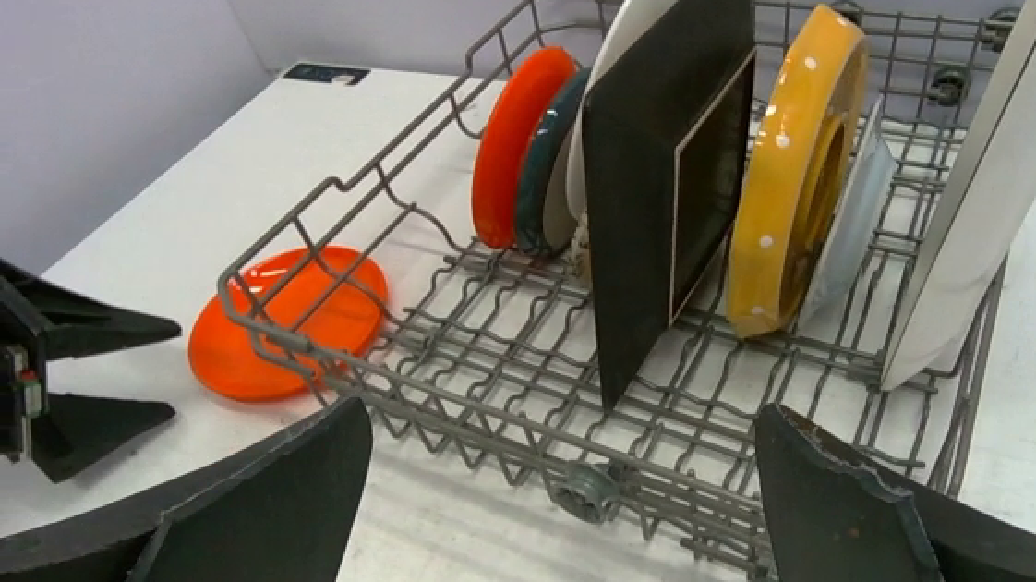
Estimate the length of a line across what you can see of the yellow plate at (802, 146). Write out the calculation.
Real span ≈ 17.5 cm
Edges: (758, 333), (834, 11)
Span in pixels = √((834 − 758)² + (333 − 11)²) = 331 px
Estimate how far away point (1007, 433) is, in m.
0.412
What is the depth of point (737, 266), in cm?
37.5
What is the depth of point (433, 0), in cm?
72.9
